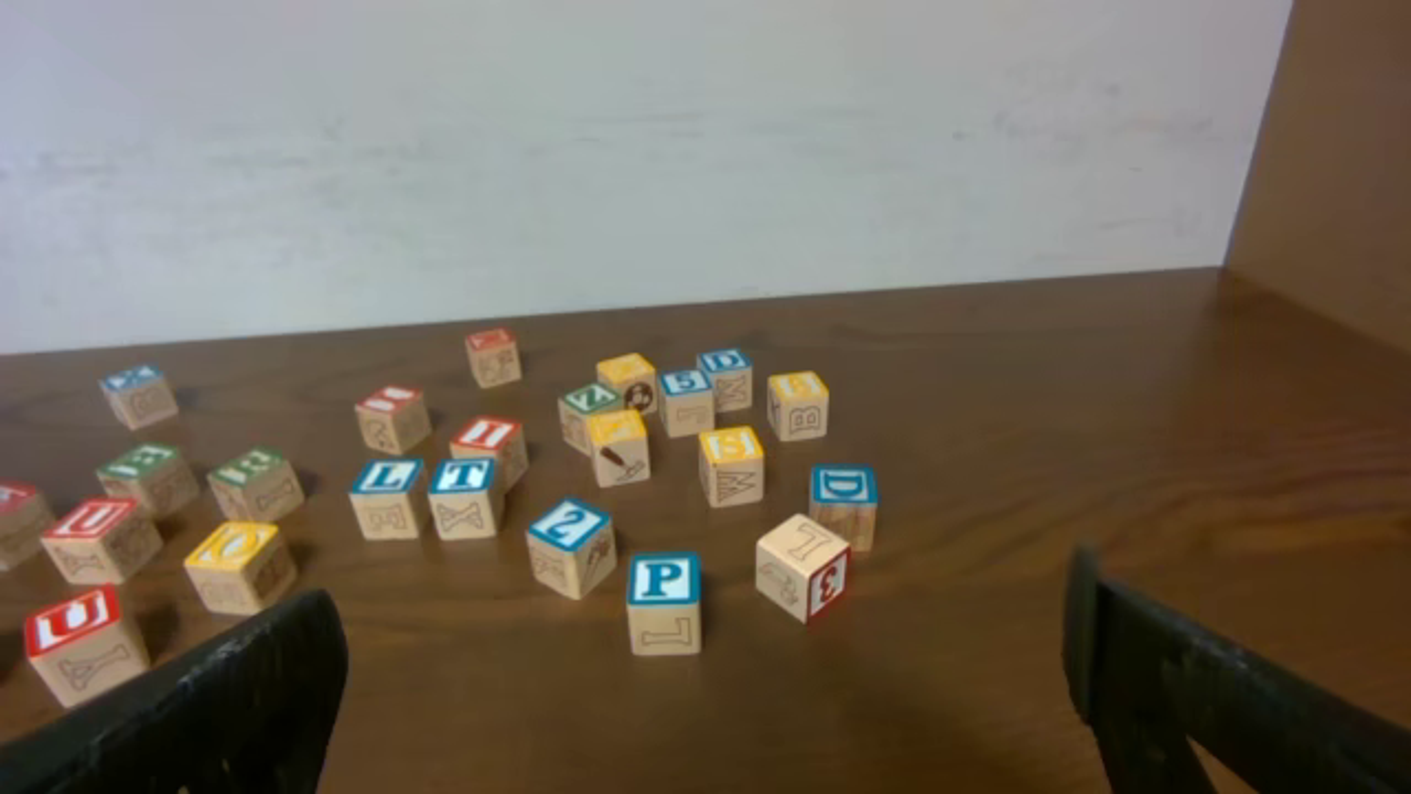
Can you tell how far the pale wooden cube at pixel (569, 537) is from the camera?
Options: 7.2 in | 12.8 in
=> 12.8 in
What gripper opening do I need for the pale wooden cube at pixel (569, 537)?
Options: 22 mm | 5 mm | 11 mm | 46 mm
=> 46 mm
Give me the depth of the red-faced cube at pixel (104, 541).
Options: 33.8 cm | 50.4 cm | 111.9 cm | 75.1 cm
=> 33.8 cm
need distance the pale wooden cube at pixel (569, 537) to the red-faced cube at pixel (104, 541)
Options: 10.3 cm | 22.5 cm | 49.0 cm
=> 22.5 cm
